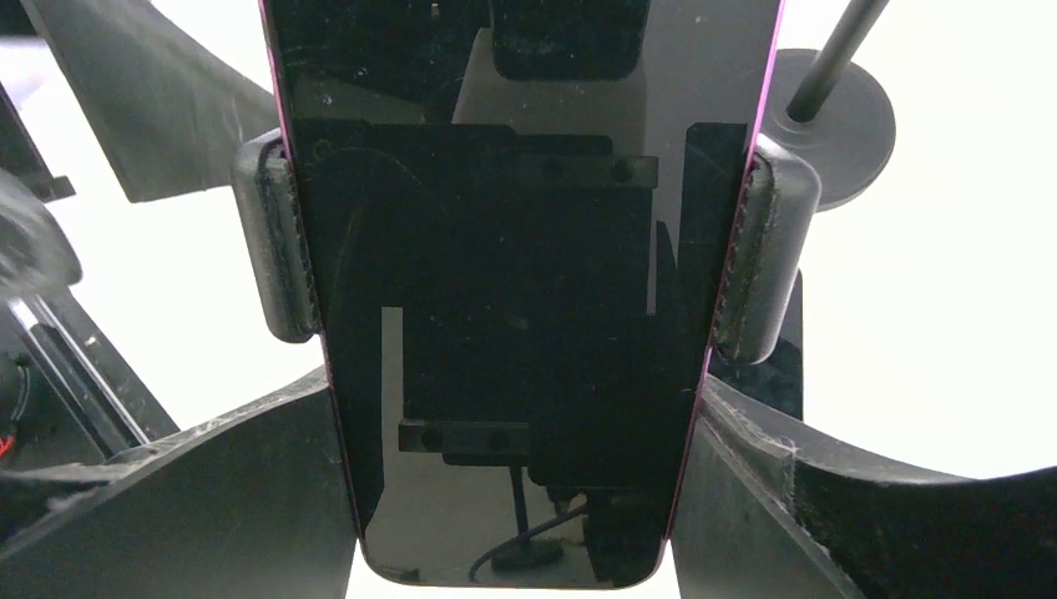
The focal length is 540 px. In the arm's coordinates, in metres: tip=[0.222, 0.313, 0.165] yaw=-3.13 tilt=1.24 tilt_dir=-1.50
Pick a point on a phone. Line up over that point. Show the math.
Phone: pixel (519, 134)
Where the gripper would land: (515, 363)
Offset right in the picture ≈ 0.014 m
Offset up in the picture ≈ 0.014 m
Picture right, in the arm's axes = (cos(yaw), sin(yaw)) = (cos(-3.13), sin(-3.13)) = (-1.000, -0.012)
Picture up, in the arm's axes = (-sin(yaw), cos(yaw)) = (0.012, -1.000)
Move = offset right × picture right + offset up × picture up = 0.014 × (-1.000, -0.012) + 0.014 × (0.012, -1.000) = (-0.014, -0.014) m
Goal = tip + move = (0.222, 0.313) + (-0.014, -0.014) = (0.208, 0.299) m
Length of the move = √((-0.014)² + (-0.014)²) = 0.01980 m
Lined up already (within 0.02 m)? 0.01980 < 0.02, so yes
